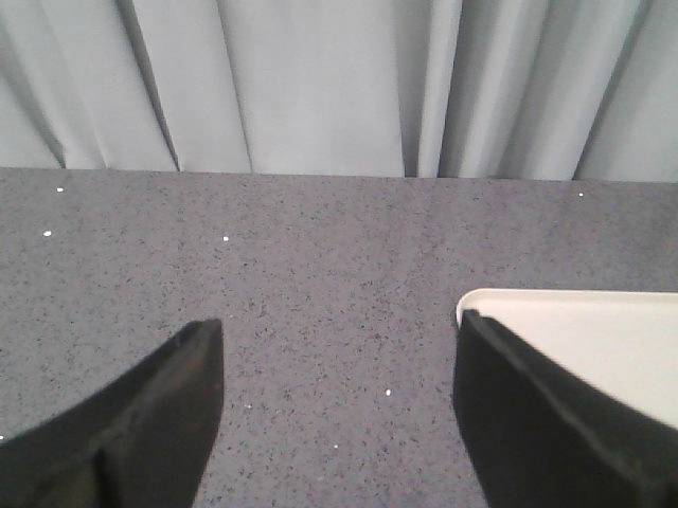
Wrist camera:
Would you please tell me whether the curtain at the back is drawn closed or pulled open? The curtain is drawn closed across the back.
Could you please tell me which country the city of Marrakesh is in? Morocco
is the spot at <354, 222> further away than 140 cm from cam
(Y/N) N.
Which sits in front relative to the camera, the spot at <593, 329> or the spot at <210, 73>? spot at <593, 329>
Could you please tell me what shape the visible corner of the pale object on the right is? The visible corner is rounded.
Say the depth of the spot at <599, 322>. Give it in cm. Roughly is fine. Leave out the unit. 48
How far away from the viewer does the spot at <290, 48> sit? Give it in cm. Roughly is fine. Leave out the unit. 56
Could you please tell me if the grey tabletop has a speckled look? Yes, the grey tabletop is speckled.
